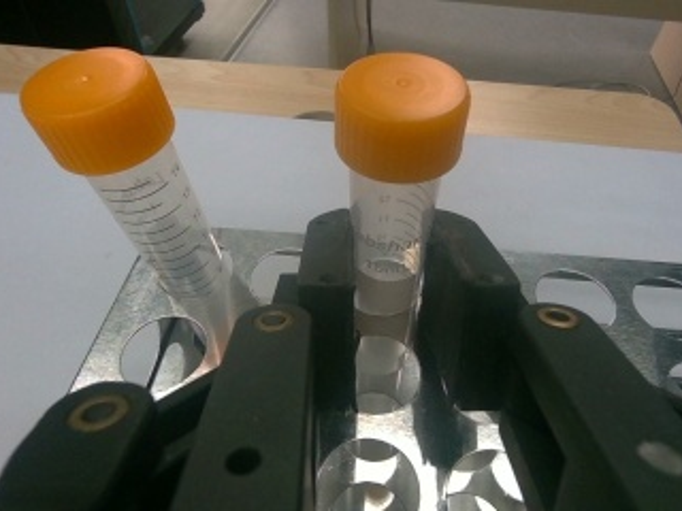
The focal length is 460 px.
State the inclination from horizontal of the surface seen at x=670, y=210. 0°
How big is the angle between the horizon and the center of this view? 50°
